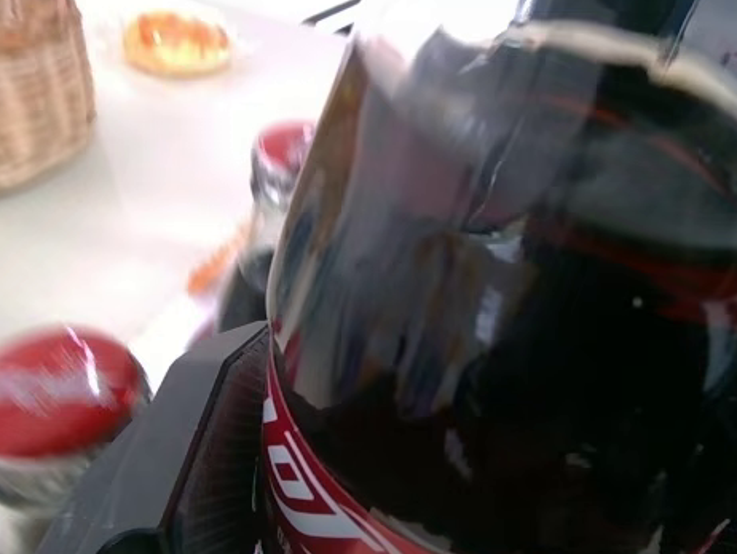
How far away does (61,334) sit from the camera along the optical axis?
102mm

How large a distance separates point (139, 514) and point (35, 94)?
0.39 m

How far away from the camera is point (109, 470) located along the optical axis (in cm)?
6.3

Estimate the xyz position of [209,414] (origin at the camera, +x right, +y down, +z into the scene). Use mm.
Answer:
(-17, 15, 68)

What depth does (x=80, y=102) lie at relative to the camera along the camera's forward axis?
1.412 feet

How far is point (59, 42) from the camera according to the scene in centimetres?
39.1

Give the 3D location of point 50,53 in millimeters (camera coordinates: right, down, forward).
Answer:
(-190, -134, 384)

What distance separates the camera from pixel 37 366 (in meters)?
0.10

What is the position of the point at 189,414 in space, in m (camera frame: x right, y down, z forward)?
(-0.019, 0.015, 0.068)

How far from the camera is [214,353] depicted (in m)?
0.08

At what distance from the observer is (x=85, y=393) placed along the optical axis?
0.09m

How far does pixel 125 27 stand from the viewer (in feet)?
1.86

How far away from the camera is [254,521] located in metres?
0.08
